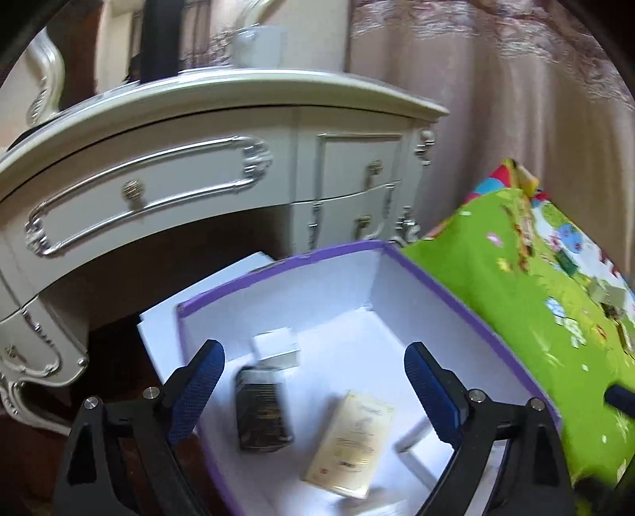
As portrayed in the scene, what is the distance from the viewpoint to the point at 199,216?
1.016 feet

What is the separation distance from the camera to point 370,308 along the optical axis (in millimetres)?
344

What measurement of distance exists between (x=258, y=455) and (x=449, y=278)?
0.878 feet

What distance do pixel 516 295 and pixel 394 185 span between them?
1.156 ft

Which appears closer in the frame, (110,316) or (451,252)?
(451,252)

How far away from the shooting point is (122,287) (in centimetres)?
65.1

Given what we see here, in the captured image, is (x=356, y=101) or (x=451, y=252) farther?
(x=356, y=101)

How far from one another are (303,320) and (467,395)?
9.49 inches

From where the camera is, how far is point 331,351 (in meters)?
0.29

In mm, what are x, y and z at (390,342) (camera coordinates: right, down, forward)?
(103, 91, 307)

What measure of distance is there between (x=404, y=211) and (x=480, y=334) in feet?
1.40

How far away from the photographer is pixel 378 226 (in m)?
0.52

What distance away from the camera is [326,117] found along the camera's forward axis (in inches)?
11.45

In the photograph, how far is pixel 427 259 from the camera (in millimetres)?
258

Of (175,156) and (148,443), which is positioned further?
(175,156)

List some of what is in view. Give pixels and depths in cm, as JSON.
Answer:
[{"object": "cream carton", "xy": [351, 433], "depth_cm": 17.6}, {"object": "black carton", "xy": [264, 409], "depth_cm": 19.4}]

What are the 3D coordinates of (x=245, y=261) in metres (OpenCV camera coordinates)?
(-0.117, -0.022, 0.411)

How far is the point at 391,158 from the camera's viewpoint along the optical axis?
16.55 inches
